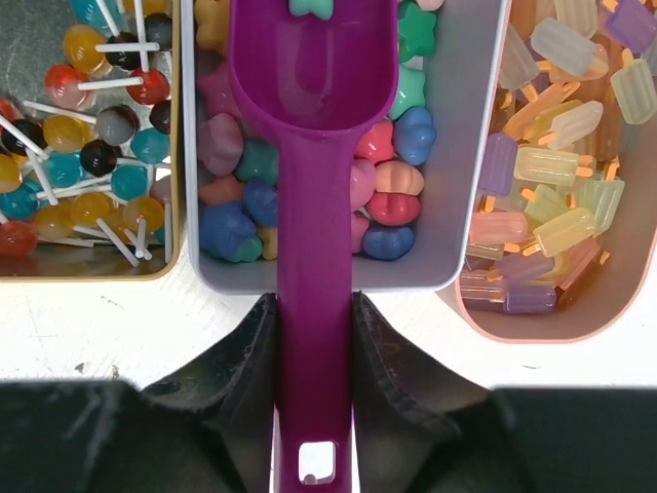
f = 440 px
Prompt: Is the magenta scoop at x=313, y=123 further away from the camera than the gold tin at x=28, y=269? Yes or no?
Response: no

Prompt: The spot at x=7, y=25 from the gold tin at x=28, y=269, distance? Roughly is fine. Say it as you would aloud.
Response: ninety-two millimetres

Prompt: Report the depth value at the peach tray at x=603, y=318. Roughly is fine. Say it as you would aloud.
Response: two hundred twelve millimetres

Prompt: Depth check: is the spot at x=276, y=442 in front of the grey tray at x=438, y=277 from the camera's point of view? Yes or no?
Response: yes

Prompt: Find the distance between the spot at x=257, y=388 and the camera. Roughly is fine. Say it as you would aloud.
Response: eighty-four millimetres

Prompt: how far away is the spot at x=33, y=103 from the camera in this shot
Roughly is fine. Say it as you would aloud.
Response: one hundred sixty-seven millimetres

